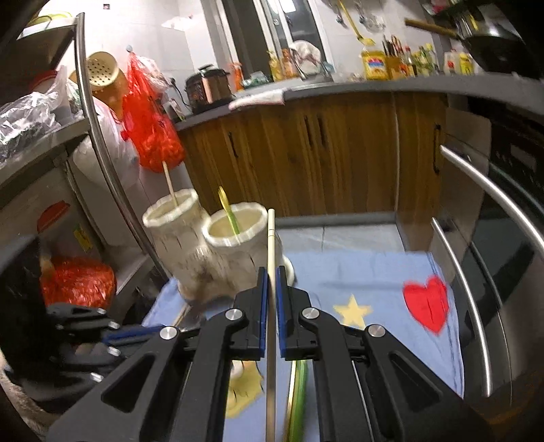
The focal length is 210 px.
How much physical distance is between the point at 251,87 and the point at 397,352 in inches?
66.28

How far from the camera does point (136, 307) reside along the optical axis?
689 mm

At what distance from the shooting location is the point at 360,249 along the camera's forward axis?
1021mm

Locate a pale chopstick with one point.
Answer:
(271, 238)

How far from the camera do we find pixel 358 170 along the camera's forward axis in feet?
3.167

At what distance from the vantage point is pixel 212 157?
113.0cm

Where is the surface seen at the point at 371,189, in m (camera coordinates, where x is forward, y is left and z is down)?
(1.003, -0.536, -0.176)

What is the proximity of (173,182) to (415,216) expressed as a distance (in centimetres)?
124.7

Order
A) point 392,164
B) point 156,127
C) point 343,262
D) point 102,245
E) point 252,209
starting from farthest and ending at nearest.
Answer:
point 392,164
point 156,127
point 102,245
point 343,262
point 252,209

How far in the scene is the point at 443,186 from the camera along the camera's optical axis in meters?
0.434

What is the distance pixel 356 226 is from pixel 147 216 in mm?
1145

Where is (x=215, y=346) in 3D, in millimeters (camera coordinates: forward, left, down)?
(60, 19, 42)

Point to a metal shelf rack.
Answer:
(85,119)

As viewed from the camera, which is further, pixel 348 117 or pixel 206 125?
pixel 206 125

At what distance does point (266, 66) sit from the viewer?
51.53 inches

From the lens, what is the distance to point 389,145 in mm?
842

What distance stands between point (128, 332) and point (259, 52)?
1830 mm

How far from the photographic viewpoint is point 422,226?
632mm

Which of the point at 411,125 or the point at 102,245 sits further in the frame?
the point at 102,245

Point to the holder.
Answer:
[218,252]
